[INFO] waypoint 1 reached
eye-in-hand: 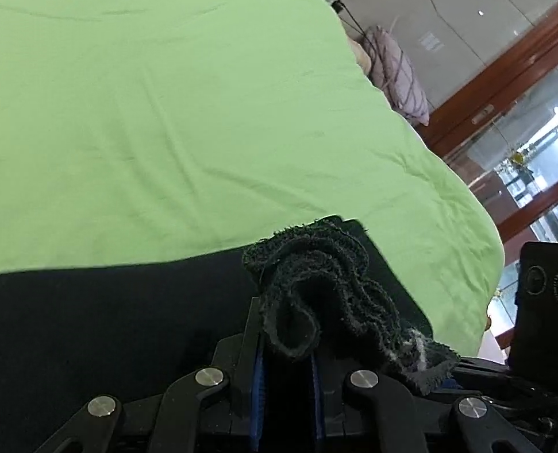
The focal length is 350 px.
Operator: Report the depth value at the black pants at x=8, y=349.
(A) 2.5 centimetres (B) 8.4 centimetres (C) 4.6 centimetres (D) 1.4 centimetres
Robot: B
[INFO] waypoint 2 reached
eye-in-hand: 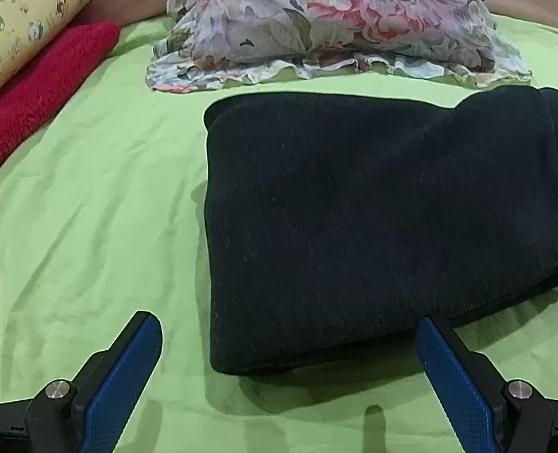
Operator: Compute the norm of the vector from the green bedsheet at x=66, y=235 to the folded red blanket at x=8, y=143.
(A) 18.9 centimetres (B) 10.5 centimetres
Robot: A
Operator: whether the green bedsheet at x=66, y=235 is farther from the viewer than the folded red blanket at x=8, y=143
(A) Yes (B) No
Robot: B
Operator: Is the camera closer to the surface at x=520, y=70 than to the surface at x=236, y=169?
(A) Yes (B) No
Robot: B
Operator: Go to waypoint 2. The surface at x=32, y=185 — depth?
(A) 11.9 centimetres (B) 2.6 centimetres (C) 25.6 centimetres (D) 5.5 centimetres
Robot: C
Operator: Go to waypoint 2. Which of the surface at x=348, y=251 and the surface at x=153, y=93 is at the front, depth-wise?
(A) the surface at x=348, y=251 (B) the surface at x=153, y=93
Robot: A
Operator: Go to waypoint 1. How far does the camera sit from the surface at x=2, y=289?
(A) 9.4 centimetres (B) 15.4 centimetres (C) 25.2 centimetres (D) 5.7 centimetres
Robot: A
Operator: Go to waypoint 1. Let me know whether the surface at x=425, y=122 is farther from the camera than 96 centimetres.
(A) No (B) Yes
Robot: B
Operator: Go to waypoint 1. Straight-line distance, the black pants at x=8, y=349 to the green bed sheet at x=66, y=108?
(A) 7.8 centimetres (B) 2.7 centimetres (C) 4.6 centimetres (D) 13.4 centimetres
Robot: D
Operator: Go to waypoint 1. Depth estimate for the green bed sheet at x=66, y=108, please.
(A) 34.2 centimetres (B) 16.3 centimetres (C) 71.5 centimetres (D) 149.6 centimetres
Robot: B
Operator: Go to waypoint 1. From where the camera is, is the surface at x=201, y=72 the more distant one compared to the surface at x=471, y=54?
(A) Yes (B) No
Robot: B
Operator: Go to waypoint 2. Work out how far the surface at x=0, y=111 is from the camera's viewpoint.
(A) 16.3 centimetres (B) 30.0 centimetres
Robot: B
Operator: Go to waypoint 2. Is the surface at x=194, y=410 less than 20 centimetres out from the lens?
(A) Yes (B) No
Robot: A
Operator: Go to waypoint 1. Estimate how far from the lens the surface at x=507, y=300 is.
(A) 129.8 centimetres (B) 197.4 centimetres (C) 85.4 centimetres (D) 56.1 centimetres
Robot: B
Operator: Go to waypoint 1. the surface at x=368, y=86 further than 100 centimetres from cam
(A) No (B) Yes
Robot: A
